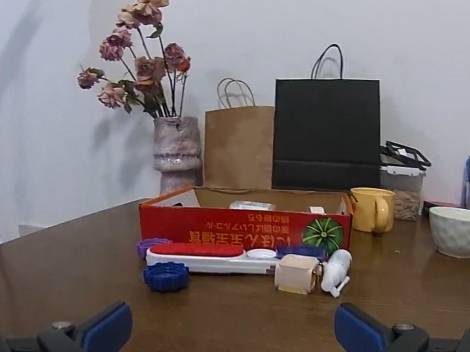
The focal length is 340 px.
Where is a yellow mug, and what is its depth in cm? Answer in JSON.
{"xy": [372, 204], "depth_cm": 62.2}
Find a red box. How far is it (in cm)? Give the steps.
Pixel: (193, 215)
Endpoints: (139, 214), (350, 223)
Apparent size = √((350 − 139)² + (223 − 214)²) = 211 px
Real size ≈ 32.3 cm
Depth = focal length × real size / apparent size = 340 × 32.3 / 211 = 52.0 cm
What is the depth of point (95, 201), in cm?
117.8
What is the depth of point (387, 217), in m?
0.585
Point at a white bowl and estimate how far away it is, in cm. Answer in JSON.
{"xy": [459, 231], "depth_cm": 45.2}
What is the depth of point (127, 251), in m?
0.533
